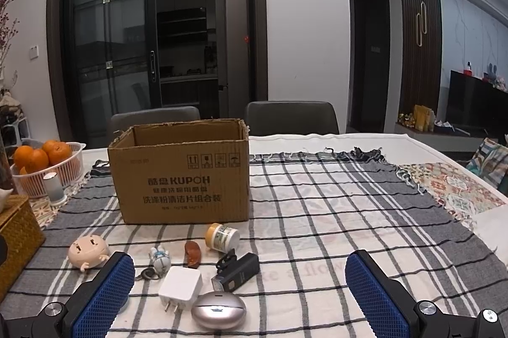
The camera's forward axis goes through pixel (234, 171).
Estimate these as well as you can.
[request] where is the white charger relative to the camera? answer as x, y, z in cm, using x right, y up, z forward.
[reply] -7.1, -13.1, 30.4
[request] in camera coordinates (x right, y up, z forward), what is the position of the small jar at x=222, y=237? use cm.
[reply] -2.4, -8.5, 36.7
